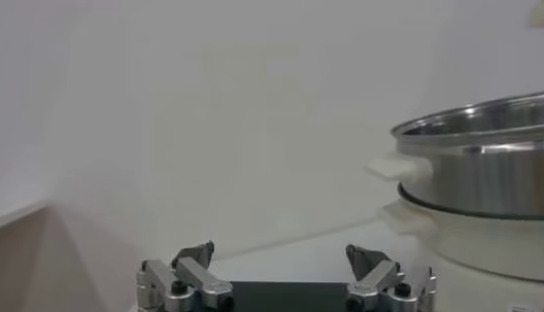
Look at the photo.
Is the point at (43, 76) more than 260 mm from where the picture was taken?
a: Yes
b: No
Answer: a
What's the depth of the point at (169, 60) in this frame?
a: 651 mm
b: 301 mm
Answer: a
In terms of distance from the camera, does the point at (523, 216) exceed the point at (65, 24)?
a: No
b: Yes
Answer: a
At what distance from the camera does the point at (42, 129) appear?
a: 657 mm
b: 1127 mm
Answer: a
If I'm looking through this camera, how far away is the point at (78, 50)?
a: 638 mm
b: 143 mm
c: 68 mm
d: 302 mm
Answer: a
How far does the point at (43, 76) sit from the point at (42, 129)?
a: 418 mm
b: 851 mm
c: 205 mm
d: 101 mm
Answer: d
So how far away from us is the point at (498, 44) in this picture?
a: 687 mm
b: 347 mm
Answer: a
